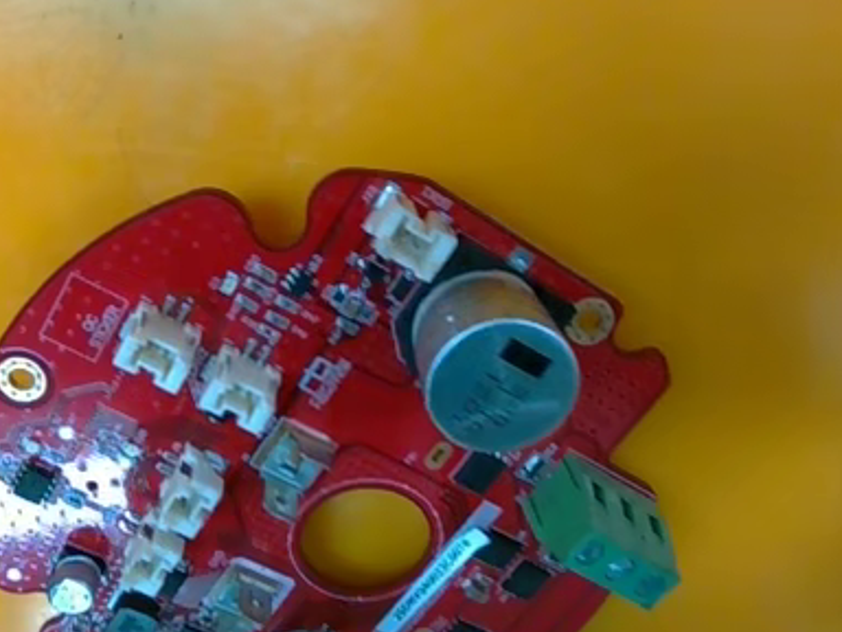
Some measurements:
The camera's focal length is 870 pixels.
| the silver cylinder near 485,360 span across (inches) | 0.6 |
| depth to the red circuit board near 106,448 (inches) | 4.3 |
| the silver cylinder near 485,360 → the red circuit board near 106,448 length (inches) | 2.0 |
